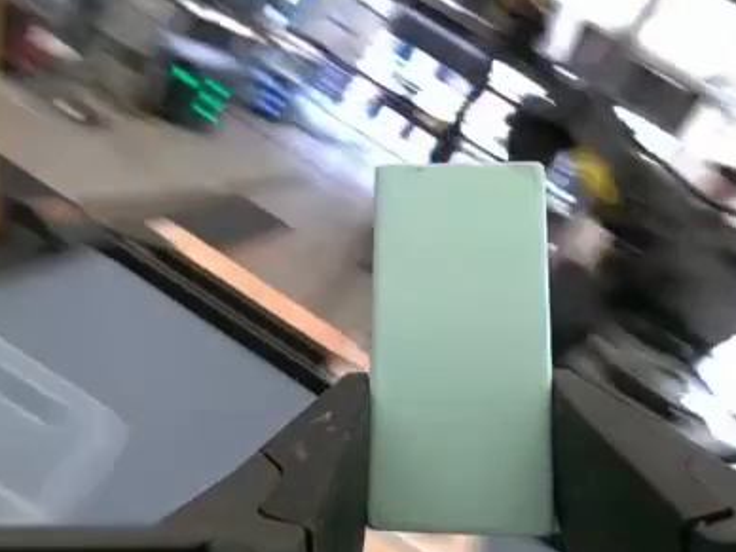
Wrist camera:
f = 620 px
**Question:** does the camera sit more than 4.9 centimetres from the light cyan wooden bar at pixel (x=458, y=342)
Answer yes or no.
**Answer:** Yes.

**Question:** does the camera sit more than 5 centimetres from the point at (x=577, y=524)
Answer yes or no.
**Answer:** Yes.

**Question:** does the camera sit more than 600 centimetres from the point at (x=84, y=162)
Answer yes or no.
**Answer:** No.

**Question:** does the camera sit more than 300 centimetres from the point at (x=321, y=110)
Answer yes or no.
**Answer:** Yes.

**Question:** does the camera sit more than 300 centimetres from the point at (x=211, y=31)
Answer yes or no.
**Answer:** Yes.

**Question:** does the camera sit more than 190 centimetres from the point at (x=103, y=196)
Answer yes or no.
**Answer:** Yes.

